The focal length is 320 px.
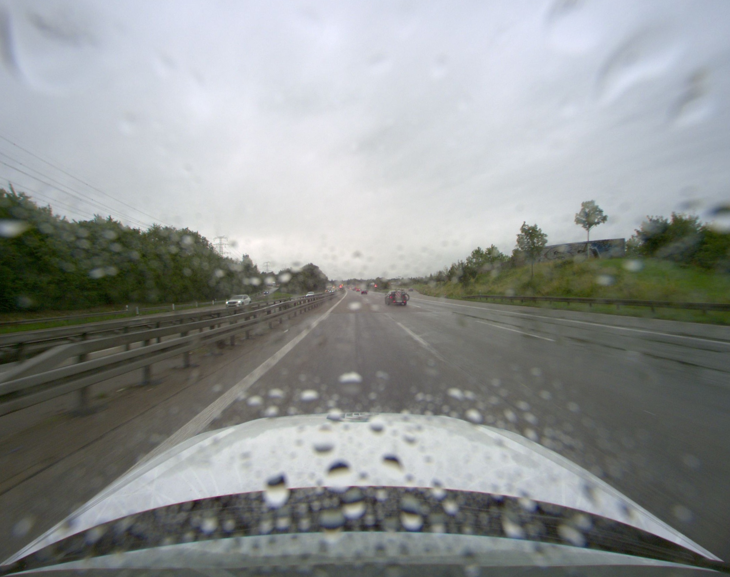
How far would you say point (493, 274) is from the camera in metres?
53.1

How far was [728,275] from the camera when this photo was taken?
23087 mm

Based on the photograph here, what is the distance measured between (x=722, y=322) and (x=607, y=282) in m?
13.4

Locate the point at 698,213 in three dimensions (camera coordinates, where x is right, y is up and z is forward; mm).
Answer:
(29088, 6426, 29888)

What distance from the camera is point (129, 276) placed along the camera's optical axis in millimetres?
42590

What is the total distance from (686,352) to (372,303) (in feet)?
78.7

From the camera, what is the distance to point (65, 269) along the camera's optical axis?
101ft

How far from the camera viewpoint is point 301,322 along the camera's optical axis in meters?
14.3

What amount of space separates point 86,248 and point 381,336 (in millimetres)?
45153

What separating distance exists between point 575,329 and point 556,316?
16.4 feet

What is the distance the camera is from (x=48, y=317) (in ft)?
79.6

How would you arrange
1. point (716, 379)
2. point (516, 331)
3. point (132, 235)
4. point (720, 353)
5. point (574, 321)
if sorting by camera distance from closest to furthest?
1. point (716, 379)
2. point (720, 353)
3. point (516, 331)
4. point (574, 321)
5. point (132, 235)

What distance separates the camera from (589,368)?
19.2ft

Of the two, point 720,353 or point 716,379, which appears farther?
point 720,353

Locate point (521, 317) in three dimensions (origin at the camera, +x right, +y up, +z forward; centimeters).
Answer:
(721, -132, 1535)

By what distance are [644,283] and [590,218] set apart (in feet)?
46.7

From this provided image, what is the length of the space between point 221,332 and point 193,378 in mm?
2536

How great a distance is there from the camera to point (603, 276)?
26048 mm

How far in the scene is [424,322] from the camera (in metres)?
13.6

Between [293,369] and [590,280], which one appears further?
[590,280]

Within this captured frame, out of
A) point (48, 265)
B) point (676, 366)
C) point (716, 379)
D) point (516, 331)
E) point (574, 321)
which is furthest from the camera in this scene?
point (48, 265)

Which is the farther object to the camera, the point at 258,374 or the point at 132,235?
the point at 132,235

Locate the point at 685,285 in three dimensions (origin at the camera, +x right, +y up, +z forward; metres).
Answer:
(19.61, 0.17, 20.86)
